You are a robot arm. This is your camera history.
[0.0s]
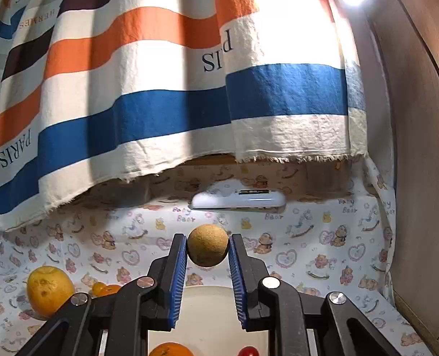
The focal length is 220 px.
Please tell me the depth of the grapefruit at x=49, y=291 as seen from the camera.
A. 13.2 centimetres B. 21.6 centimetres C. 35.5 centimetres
B. 21.6 centimetres

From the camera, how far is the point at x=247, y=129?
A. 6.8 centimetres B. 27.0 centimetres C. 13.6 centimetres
B. 27.0 centimetres

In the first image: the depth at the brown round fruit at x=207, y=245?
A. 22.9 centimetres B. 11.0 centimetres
B. 11.0 centimetres

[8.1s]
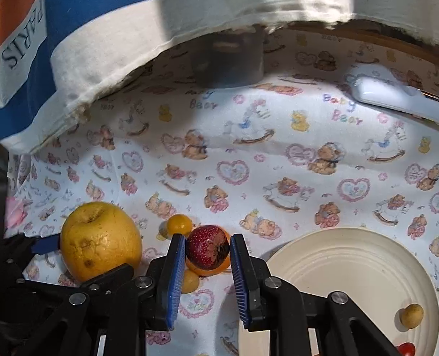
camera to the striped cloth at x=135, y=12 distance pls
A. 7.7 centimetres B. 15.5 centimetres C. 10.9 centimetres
C. 10.9 centimetres

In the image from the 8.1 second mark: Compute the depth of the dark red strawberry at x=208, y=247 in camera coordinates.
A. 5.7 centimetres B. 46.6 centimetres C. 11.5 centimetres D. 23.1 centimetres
C. 11.5 centimetres

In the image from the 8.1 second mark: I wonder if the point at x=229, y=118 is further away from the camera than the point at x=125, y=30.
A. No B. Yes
B. Yes

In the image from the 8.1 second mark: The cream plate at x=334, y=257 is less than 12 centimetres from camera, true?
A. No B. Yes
A. No

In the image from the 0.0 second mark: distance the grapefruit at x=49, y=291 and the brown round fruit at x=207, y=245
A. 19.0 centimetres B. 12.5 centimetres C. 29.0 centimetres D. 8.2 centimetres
C. 29.0 centimetres

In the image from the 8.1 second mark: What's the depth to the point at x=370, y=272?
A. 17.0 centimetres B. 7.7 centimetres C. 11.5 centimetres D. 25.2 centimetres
A. 17.0 centimetres

